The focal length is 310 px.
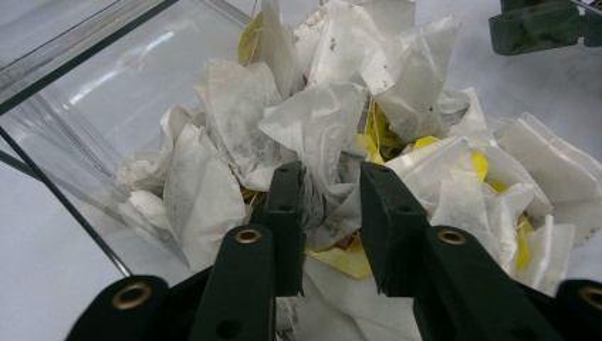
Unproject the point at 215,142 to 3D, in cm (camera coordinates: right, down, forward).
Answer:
(-3.4, -1.1, 12.3)

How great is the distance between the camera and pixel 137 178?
0.439 feet

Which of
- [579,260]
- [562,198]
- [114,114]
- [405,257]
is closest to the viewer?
[405,257]

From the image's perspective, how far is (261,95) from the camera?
130 millimetres

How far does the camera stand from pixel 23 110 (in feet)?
0.70

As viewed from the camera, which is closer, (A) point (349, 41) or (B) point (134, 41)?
(A) point (349, 41)

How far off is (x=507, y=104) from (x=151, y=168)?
0.22 metres

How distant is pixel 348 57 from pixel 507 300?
99 millimetres

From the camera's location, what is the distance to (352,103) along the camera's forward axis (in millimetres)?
91

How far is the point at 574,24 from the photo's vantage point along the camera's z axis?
0.507 feet

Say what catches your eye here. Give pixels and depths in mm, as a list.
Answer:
- tea bags (313, 121): 91 mm

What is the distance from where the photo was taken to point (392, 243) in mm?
70

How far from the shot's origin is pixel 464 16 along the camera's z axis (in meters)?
0.24

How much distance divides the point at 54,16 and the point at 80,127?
0.12 metres

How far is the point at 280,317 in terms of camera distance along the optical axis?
99mm

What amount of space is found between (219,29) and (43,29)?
142 mm

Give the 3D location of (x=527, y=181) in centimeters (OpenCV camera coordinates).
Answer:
(8.8, 0.4, 11.9)

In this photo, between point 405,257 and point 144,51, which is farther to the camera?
point 144,51
